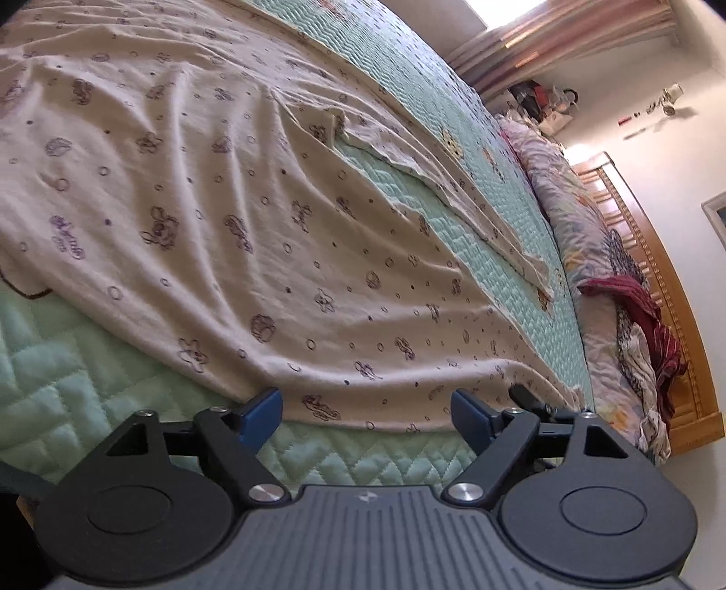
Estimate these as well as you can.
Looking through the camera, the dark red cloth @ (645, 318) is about 861 mm away.
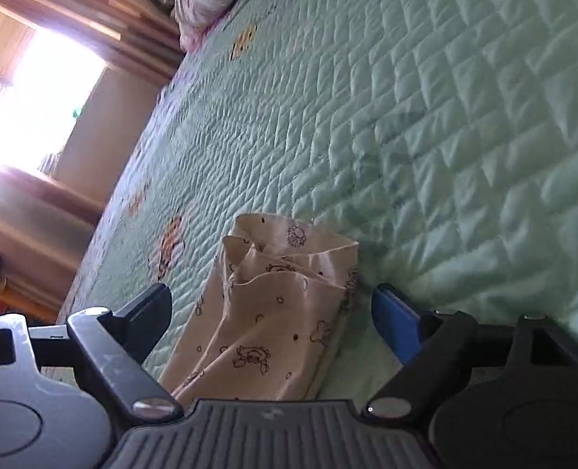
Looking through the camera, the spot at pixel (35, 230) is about 2197 mm away.
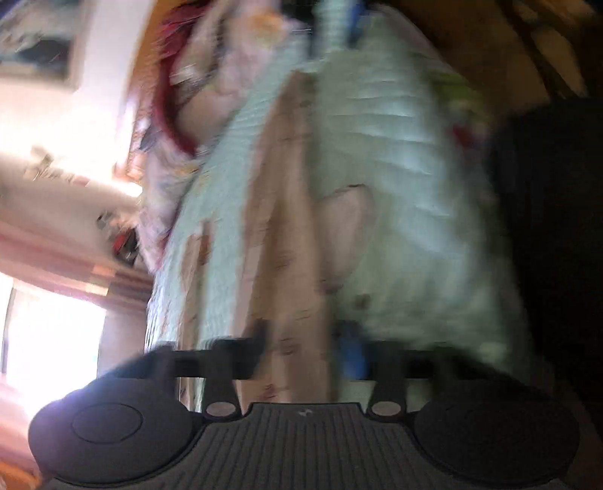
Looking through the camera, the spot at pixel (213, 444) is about 46 mm away.
